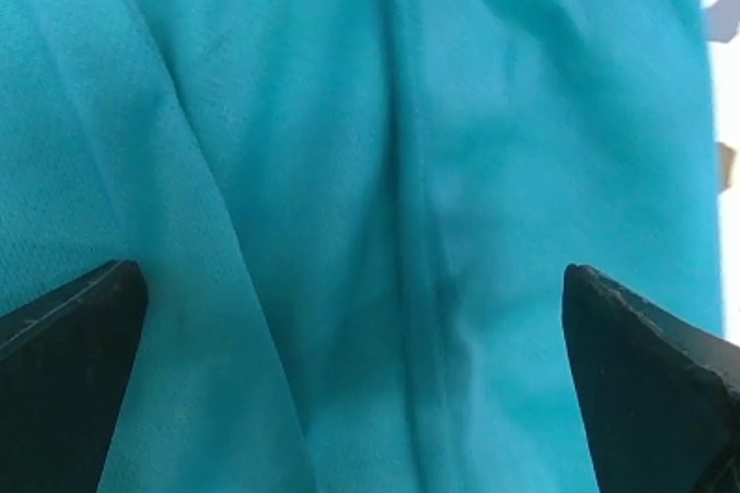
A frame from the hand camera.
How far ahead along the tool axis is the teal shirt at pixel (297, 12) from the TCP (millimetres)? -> Still 41 mm.
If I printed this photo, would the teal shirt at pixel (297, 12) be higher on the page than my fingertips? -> Yes.
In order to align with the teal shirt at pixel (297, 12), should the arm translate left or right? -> Left, that's it.
